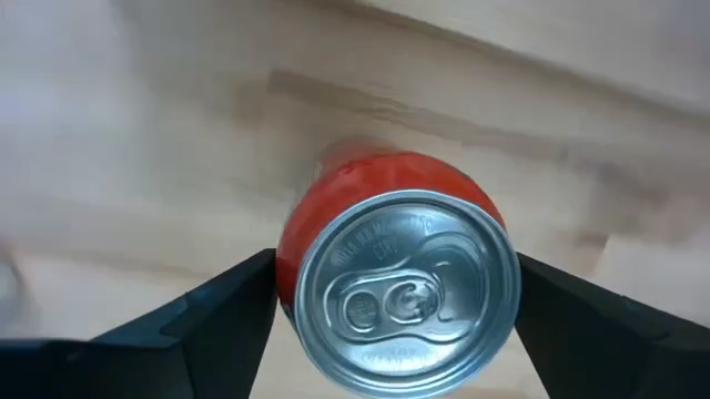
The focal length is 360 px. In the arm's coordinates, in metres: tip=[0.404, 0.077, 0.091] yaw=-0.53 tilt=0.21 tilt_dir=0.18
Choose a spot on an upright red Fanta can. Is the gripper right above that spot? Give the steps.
Upright red Fanta can: at (395, 266)
Spot straight below the gripper: (391, 265)
Offset right in the picture ≈ -0.003 m
Offset up in the picture ≈ 0.007 m
Picture right, in the arm's axes = (cos(yaw), sin(yaw)) = (cos(-0.53), sin(-0.53)) = (0.863, -0.506)
Picture up, in the arm's axes = (-sin(yaw), cos(yaw)) = (0.506, 0.863)
Move = offset right * picture right + offset up * picture up = -0.003 * (0.863, -0.506) + 0.007 * (0.506, 0.863) = (0.001, 0.008) m
Target = tip + move = (0.404, 0.077) + (0.001, 0.008) = (0.405, 0.085) m
Distance to move = sqrt(0.001^2 + 0.008^2) = 0.008 m
Lined up (within 0.02 m)? 0.008 < 0.02, so yes
